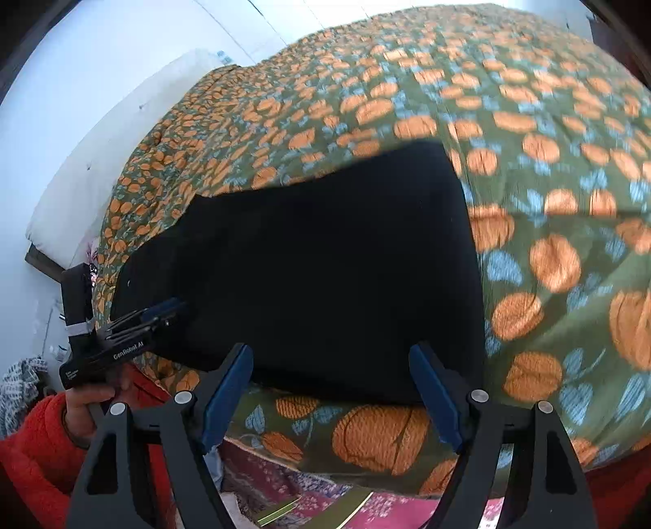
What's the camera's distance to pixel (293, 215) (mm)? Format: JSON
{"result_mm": 235}
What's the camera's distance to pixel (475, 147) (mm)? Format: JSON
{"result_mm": 185}
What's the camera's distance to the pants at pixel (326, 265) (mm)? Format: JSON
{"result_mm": 192}
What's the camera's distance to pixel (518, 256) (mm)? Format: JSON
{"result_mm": 128}
